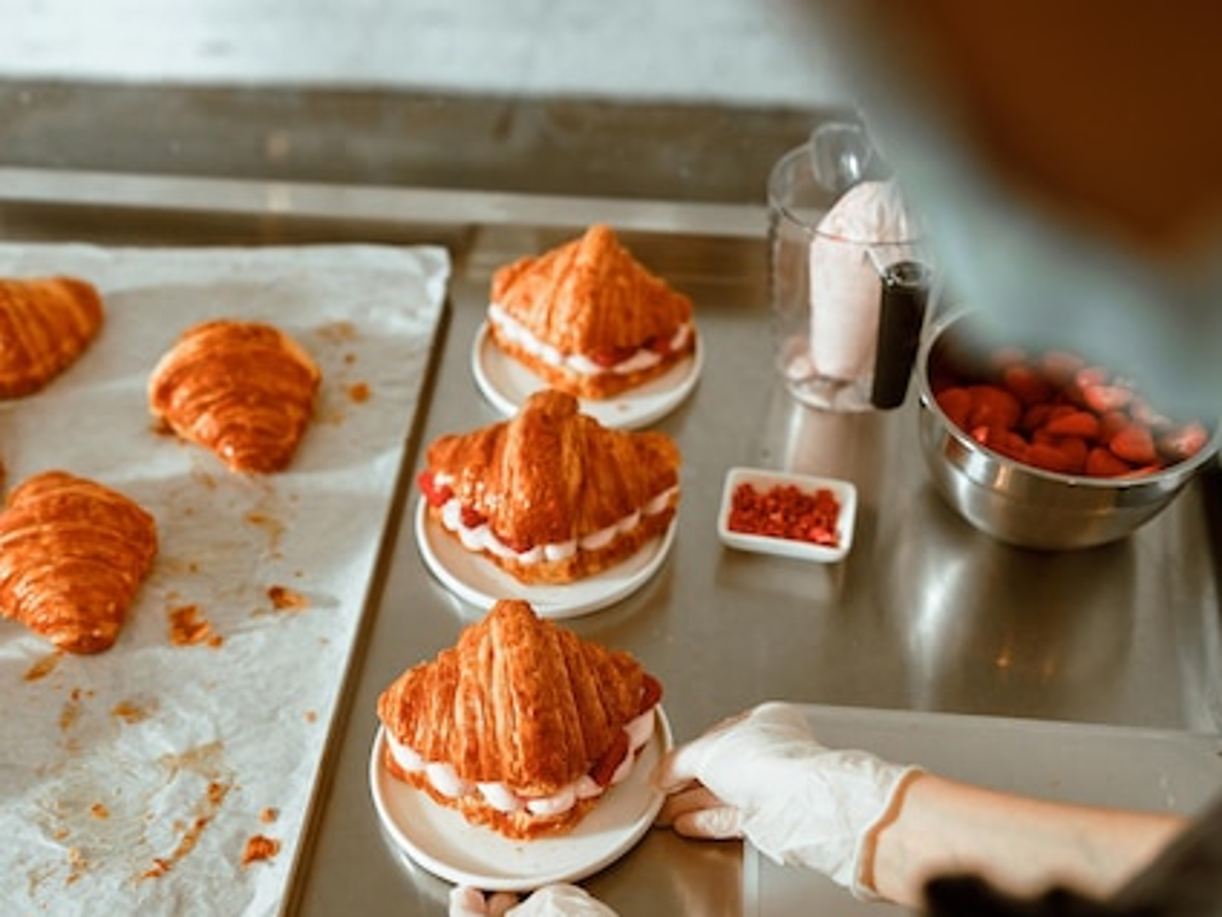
1. For this image, determine the depth of the metal bowl seen at (1036, 488). Report lengths in meters.
1.18 m
2. Is the spot at (102, 549) set back farther from the camera than the baked croissant seen at (520, 722)? Return a boolean.
true
3. Is the spot at (534, 165) in excess of 3 m from the lens? Return a boolean.
false
4. depth check: the white round plate seen at (517, 857) vs the spot at (10, 194), which is farther
the spot at (10, 194)
5. What distance is the spot at (978, 569) from the camera at in meters?
1.24 m
6. Measure how far the baked croissant seen at (520, 722) and the spot at (102, 549) are from each other. Report lengths in meters.
0.32 m
